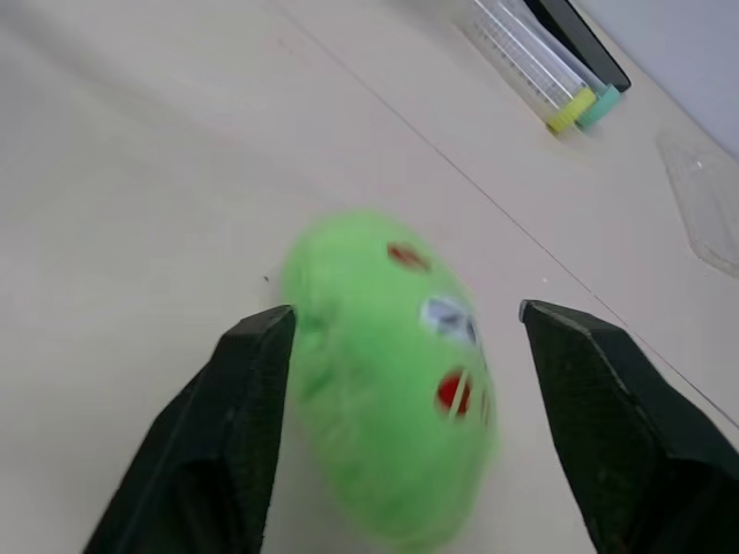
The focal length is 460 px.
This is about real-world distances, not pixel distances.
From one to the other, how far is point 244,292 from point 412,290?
6.0 cm

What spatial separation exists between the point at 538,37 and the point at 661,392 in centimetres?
36.9

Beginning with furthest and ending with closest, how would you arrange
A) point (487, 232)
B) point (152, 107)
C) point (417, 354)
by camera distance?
point (487, 232)
point (152, 107)
point (417, 354)

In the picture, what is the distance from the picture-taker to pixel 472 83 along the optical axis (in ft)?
1.078

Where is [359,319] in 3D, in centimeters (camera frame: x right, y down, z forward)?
(-0.1, 1.1, 12.1)

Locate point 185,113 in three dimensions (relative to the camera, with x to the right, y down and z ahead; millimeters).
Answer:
(-71, -66, 181)

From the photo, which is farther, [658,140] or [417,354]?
[658,140]

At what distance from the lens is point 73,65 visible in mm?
167

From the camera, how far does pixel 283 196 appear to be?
185 millimetres

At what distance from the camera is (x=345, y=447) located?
11.5cm

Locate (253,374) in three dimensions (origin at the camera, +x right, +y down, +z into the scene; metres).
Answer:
(-0.017, 0.015, 0.071)

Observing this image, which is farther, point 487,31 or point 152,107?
point 487,31

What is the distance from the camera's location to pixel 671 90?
57.7 centimetres

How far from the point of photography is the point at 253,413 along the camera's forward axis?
0.070 metres

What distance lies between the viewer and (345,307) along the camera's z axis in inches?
4.82

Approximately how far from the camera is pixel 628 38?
56.8 cm

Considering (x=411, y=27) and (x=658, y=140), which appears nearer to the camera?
(x=411, y=27)

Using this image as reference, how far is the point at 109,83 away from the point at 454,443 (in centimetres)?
17.3

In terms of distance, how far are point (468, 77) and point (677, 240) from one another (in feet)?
0.774

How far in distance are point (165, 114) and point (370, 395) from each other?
136 millimetres

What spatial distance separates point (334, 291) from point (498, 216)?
17.4 cm

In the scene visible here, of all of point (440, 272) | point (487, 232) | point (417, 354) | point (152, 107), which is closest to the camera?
point (417, 354)

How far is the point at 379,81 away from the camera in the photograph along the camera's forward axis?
10.60 inches
